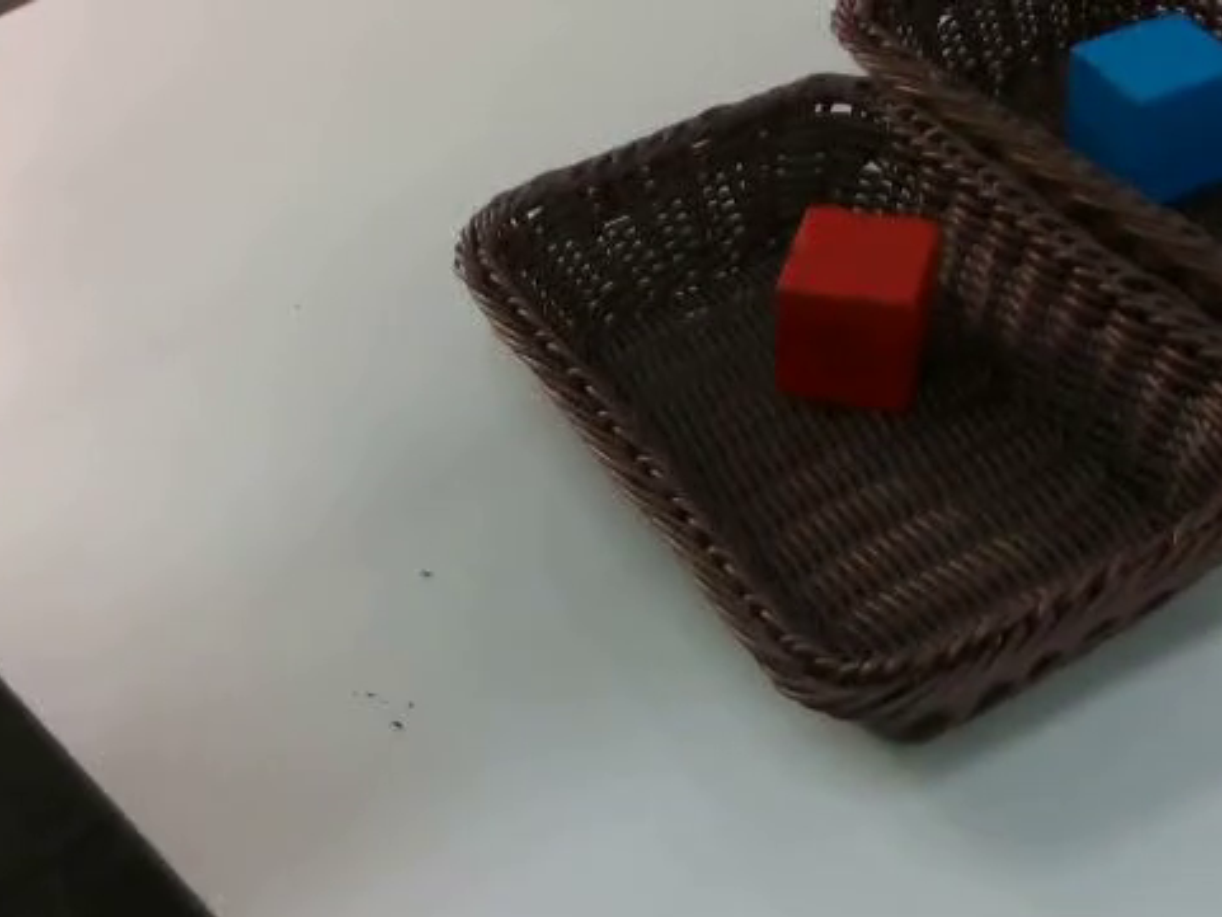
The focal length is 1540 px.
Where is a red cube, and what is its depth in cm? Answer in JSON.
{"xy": [859, 273], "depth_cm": 54.0}
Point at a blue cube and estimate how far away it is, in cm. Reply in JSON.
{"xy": [1159, 90], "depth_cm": 58.7}
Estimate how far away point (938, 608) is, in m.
0.502
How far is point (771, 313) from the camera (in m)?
0.614
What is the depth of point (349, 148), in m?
0.745
